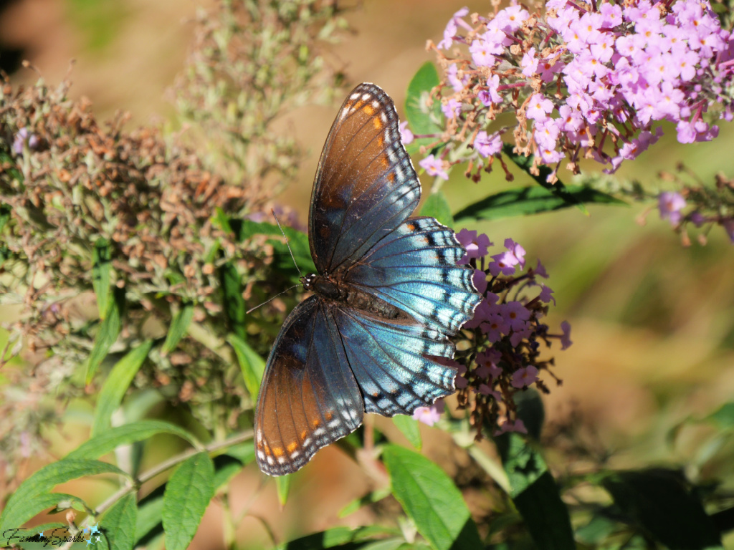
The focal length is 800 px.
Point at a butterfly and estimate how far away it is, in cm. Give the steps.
Position in the image: (363, 297)
Edges: (299, 467), (393, 103)
Span in pixels = sqrt((393 - 299)^2 + (467 - 103)^2) = 376 px
Physical span: about 7.8 cm
Distance = focal length * physical span / span in pixels = 800 * 7.8 / 376 = 16.6 cm
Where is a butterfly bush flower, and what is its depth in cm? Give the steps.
Position in the image: (503, 333)
Edges: (499, 432), (508, 239)
Span in pixels = sqrt((508 - 499)^2 + (432 - 239)^2) = 193 px
Physical span: about 3.7 cm
Distance = focal length * physical span / span in pixels = 800 * 3.7 / 193 = 15.3 cm
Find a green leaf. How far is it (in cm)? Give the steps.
Position in the image: (531, 202)
Edges: (454, 215), (622, 202)
Span in pixels = sqrt((622 - 454)^2 + (215 - 202)^2) = 169 px
Physical span: about 3.7 cm
Distance = focal length * physical span / span in pixels = 800 * 3.7 / 169 = 17.5 cm
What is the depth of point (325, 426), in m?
0.160
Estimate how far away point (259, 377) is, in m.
0.165
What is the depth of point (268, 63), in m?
0.208
